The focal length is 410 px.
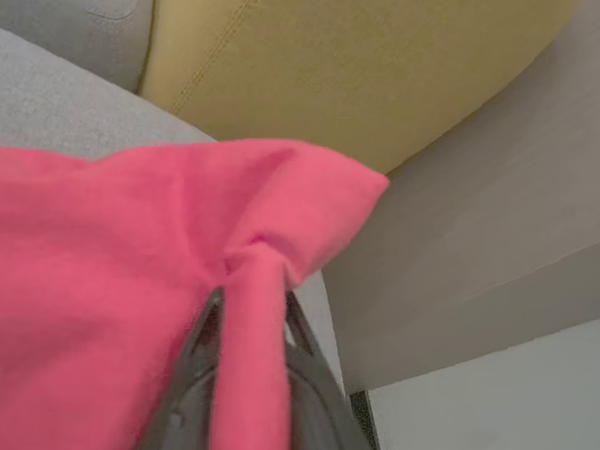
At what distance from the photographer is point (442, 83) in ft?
1.42

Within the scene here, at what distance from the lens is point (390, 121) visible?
458mm

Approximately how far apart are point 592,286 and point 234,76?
0.43 metres

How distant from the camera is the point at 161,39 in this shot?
0.43 meters

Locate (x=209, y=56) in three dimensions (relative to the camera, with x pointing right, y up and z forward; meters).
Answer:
(-0.086, 0.158, 0.391)

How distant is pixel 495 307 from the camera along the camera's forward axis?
0.47 meters

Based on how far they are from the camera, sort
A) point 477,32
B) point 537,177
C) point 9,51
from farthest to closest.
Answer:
point 537,177, point 477,32, point 9,51

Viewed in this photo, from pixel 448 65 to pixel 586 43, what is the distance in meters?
0.14

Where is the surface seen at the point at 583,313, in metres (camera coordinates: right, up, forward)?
(0.341, -0.109, 0.525)

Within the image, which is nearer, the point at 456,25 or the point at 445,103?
the point at 456,25

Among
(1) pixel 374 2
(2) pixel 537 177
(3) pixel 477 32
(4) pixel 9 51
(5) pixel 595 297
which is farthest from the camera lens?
(5) pixel 595 297

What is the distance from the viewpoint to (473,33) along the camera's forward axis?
396 millimetres

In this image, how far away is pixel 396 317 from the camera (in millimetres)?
502

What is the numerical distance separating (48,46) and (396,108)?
0.34m

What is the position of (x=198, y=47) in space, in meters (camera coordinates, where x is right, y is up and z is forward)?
(-0.097, 0.169, 0.395)

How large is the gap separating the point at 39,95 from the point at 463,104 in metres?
0.40

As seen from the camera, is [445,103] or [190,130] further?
[445,103]

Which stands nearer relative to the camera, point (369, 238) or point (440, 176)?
point (440, 176)

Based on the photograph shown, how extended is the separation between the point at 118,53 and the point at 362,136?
27.4 centimetres

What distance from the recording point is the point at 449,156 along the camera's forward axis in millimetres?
503

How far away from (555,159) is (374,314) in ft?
0.83

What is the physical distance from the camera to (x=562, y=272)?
1.391 feet

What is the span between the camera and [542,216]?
0.42 meters
